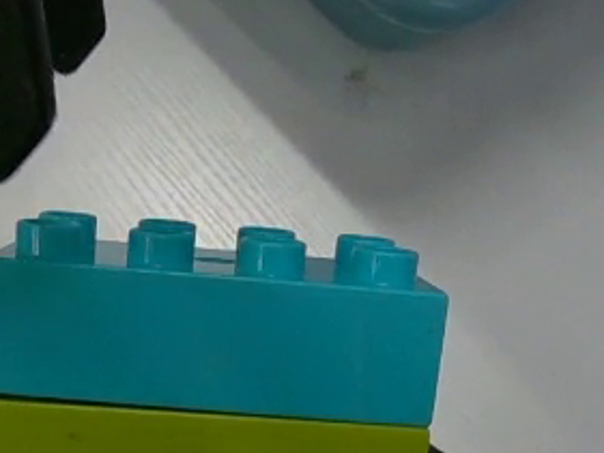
Of pixel [538, 174] and pixel [7, 78], which is a longer way from the camera?
=> pixel [538, 174]
I need to know which of pixel [61, 327] and pixel [203, 24] is farther from the camera.
=> pixel [203, 24]
what depth is pixel [516, 114] at
In centimetres, please.
=> about 38.2 centimetres
